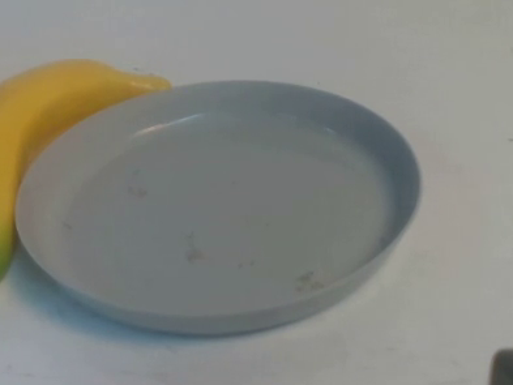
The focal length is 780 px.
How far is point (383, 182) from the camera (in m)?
0.373
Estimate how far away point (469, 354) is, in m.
0.297
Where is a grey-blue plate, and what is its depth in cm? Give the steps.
Location: (381, 169)
Opposite edges: (17, 208), (414, 208)
Apparent size = 414 - 17 = 397 px
Actual size: about 17.8 cm
Distance = focal length * actual size / apparent size = 780 * 17.8 / 397 = 35.0 cm
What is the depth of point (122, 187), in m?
0.387
